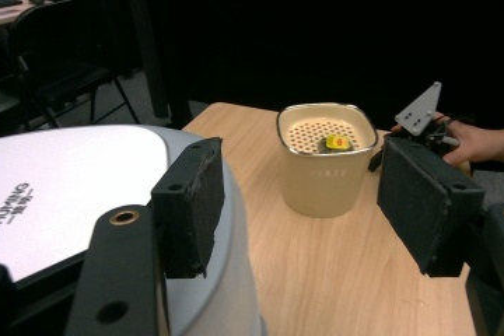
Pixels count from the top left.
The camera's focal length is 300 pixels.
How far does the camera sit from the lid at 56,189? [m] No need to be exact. 0.17 meters
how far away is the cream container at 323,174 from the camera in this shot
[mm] 417 millimeters
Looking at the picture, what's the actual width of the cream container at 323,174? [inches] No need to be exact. 5 inches
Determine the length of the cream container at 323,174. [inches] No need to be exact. 7 inches
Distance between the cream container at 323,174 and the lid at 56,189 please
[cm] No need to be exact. 31 centimeters
